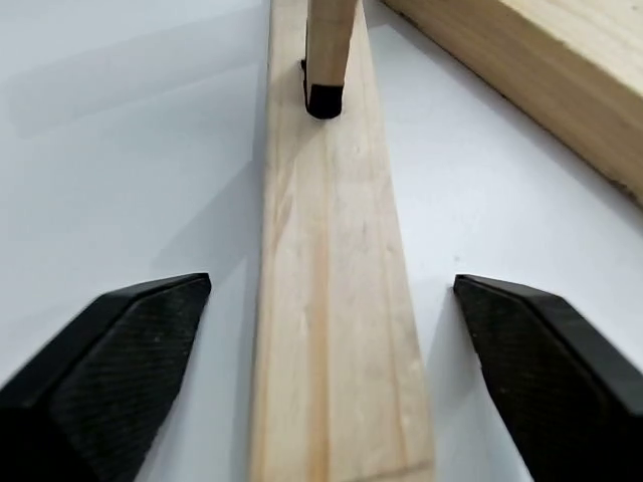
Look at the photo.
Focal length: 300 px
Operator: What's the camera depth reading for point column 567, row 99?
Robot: around 109 mm
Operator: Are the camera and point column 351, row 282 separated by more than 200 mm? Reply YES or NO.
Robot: NO
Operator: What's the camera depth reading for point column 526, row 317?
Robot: around 63 mm
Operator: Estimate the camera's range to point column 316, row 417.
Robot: around 63 mm
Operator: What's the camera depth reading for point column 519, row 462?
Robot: around 75 mm
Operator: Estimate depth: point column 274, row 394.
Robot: around 64 mm
